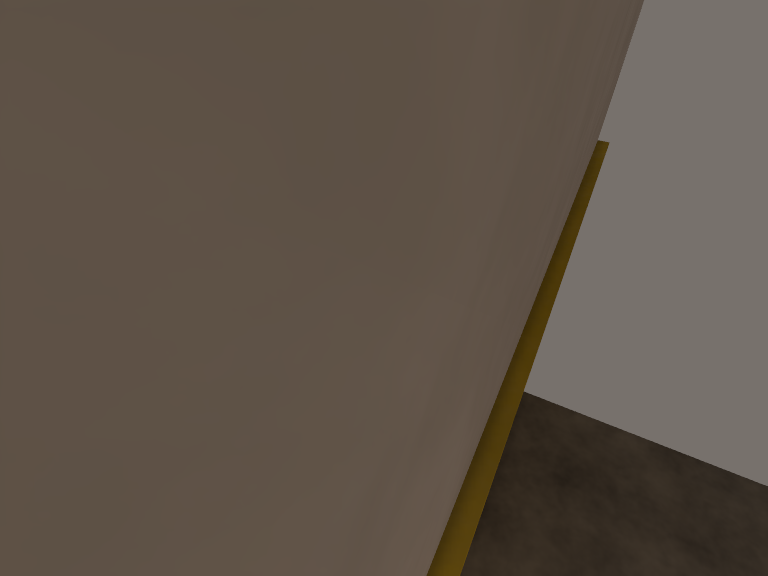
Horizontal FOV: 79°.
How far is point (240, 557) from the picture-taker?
0.419 ft

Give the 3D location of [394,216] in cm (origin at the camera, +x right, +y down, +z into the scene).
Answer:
(0.3, -2.3, 15.1)

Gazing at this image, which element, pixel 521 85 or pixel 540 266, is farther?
pixel 540 266

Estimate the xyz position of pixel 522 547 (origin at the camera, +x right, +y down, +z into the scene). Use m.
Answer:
(0.621, 1.164, 2.075)

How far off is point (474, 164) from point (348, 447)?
0.468ft

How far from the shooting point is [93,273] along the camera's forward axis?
61mm

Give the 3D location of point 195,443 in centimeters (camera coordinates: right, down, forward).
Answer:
(-3.8, 3.1, 9.2)

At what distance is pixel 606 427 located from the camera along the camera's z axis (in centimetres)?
252.8

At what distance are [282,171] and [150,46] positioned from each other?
0.03 meters

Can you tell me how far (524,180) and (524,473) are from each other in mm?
2262

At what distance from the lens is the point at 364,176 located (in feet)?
0.40

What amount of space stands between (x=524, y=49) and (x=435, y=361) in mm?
185

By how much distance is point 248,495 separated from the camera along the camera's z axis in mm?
120

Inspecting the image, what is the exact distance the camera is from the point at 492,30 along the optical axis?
18.3 cm

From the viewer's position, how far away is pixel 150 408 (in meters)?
0.08

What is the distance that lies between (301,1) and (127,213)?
48mm

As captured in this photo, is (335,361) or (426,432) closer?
(335,361)

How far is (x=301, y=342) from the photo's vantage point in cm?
12.0

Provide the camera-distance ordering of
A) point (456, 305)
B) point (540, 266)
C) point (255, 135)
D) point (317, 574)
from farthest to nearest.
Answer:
point (540, 266) → point (456, 305) → point (317, 574) → point (255, 135)

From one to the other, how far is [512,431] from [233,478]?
260.9 centimetres

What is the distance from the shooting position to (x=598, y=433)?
2.50 meters

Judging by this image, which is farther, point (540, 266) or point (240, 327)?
point (540, 266)

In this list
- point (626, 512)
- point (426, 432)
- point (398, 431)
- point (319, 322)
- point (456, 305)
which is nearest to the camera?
point (319, 322)
